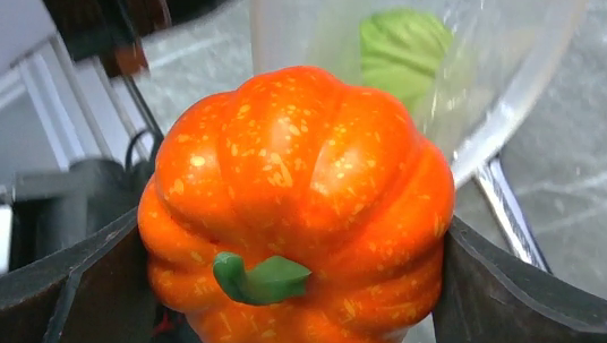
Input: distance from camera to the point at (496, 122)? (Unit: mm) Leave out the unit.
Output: 190
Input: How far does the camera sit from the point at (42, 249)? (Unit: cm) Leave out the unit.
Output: 26.0
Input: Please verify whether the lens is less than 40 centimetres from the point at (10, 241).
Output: Yes
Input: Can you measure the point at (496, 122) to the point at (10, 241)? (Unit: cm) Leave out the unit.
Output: 24.0
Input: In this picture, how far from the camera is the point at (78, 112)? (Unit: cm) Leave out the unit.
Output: 47.3
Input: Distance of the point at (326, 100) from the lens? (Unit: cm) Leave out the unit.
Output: 10.7
